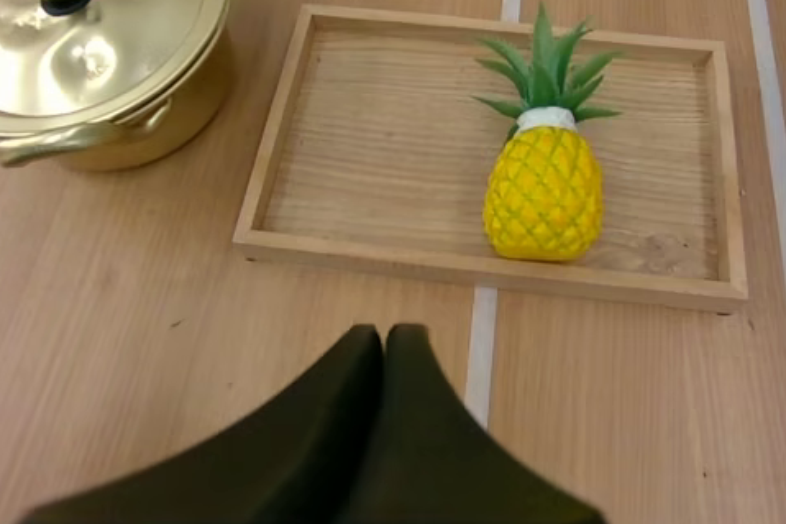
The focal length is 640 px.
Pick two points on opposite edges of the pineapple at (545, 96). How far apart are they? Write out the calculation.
Physical span ≈ 13.2 cm
Endpoints: (543, 7), (550, 260)
Apparent span = √((550 - 543)² + (260 - 7)²) = 253 px
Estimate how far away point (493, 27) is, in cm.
38.7
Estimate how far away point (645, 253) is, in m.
0.339
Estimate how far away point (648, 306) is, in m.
0.334
